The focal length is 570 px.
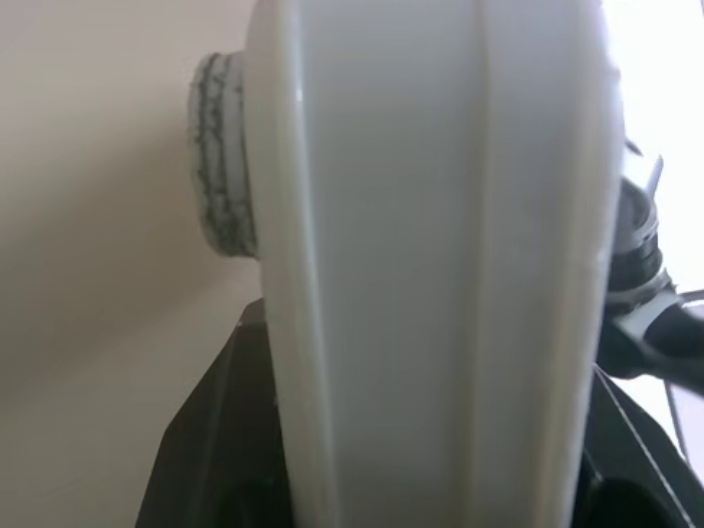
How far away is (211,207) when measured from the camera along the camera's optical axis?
0.209 feet

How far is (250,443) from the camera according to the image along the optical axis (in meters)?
0.060

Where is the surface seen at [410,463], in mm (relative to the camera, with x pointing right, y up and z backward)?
(6, -21, -59)

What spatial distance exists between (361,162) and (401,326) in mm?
17

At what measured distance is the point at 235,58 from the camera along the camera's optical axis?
62mm

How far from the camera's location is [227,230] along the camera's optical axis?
64 millimetres

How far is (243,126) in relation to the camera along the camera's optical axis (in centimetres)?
6.1

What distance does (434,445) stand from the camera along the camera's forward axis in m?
0.059

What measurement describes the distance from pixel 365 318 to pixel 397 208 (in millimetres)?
11

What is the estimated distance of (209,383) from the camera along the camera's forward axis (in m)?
0.069

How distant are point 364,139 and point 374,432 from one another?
2.9 cm

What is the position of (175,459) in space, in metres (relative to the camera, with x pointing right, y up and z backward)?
(-0.019, -0.021, -0.060)

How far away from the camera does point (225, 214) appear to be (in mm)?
63

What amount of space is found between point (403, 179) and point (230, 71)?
2.3 cm

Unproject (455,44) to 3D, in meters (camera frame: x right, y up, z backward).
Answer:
(0.010, 0.021, -0.055)

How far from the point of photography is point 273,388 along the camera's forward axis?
67 millimetres
